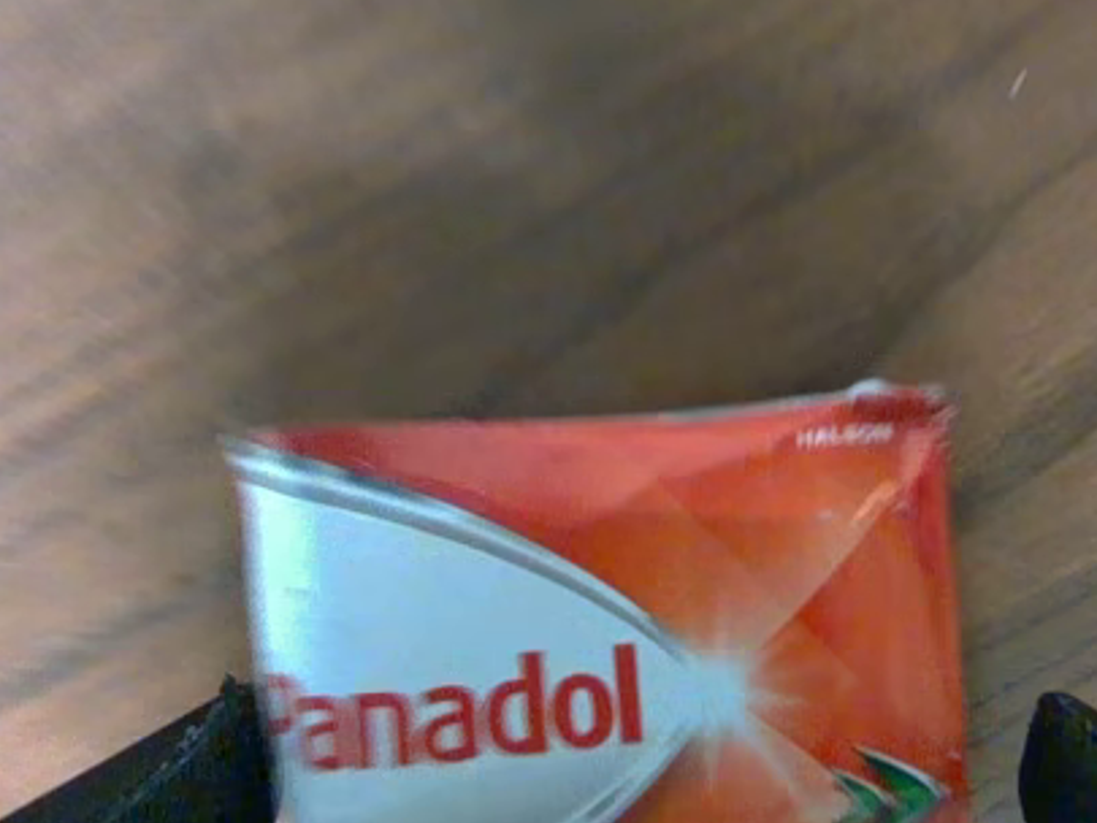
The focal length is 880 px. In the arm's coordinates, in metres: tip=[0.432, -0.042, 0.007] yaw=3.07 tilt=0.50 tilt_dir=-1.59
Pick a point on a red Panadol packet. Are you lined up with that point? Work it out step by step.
Red Panadol packet: at (608, 618)
Going straight down, the gripper lands at: (648, 763)
Gap right in the picture ~ -0.002 m
Gap up in the picture ~ 0.018 m
Picture right, in the arm's axes = (cos(yaw), sin(yaw)) = (cos(3.07), sin(3.07)) = (-0.997, 0.072)
Picture up, in the arm's axes = (-sin(yaw), cos(yaw)) = (-0.072, -0.997)
Move = gap right * picture right + gap up * picture up = -0.002 * (-0.997, 0.072) + 0.018 * (-0.072, -0.997) = (0.001, -0.018) m
Target = tip + move = (0.432, -0.042) + (0.001, -0.018) = (0.433, -0.060) m
Distance to move = sqrt(0.001**2 + (-0.018)**2) = 0.018 m
Lined up (within 0.02 m)? 0.018 < 0.02, so yes
